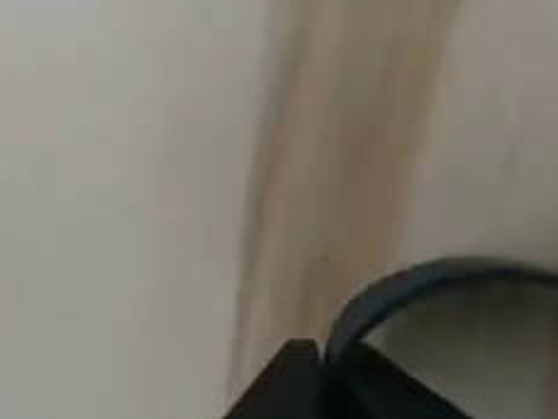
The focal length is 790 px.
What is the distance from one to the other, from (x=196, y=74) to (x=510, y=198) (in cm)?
4.7

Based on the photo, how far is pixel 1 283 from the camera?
0.128 m

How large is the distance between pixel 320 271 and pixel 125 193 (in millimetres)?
32

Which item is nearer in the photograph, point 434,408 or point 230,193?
point 434,408

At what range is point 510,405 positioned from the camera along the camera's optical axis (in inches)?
4.35

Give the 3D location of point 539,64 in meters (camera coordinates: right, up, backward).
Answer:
(0.033, 0.018, -0.102)

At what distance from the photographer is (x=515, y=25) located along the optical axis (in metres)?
0.101

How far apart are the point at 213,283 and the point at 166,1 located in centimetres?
4.2

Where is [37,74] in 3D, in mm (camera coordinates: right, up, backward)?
(-37, 20, -119)

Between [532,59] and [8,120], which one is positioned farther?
[8,120]

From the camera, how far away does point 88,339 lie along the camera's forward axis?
0.413 ft

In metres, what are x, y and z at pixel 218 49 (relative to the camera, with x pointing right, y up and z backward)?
(-0.009, 0.022, -0.112)

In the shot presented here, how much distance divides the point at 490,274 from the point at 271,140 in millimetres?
35

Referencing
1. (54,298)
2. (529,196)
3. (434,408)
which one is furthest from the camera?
(54,298)

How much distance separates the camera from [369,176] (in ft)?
0.360

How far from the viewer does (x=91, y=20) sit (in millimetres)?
115

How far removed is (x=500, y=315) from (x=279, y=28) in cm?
5.0

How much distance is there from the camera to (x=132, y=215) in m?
0.120

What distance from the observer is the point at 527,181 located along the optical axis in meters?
0.105

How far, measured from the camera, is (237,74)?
112 millimetres

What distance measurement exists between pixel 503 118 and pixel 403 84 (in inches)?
0.54

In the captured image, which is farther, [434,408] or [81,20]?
[81,20]

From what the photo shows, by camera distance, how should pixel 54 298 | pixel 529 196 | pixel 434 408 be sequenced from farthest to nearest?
pixel 54 298 → pixel 529 196 → pixel 434 408
